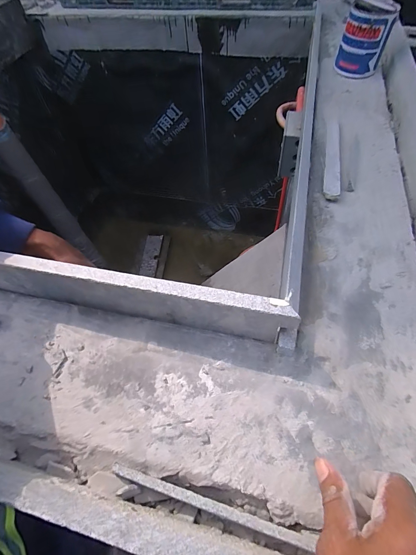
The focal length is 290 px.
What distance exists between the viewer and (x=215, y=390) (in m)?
0.328

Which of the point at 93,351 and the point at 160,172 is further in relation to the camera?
the point at 160,172

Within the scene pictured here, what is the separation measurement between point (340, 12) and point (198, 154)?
77.7cm

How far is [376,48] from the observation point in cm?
68.5

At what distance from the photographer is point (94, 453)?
306 mm

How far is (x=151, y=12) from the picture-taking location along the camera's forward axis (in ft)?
3.790

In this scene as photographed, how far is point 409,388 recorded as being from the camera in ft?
1.052

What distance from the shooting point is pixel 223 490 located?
0.286 meters

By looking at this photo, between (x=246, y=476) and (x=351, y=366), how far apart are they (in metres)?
0.167

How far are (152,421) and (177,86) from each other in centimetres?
141.6

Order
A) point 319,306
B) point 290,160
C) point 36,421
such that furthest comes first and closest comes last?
point 290,160, point 319,306, point 36,421

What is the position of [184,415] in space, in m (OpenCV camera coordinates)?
(-0.025, 0.150, 0.316)

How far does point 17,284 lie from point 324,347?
41.8cm

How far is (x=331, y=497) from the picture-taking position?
225mm

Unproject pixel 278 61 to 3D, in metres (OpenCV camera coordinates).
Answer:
(0.278, -0.845, 1.150)

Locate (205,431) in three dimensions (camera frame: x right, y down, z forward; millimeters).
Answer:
(-2, 163, 306)

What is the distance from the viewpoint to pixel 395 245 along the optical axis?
43.0cm

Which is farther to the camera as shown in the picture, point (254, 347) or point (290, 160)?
point (290, 160)

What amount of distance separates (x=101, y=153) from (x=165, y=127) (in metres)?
0.418

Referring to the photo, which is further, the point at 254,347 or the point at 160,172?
the point at 160,172

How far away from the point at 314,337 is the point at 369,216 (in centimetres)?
24.1

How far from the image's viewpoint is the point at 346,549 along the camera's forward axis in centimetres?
19.0

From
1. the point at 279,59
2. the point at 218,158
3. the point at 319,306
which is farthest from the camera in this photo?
the point at 218,158
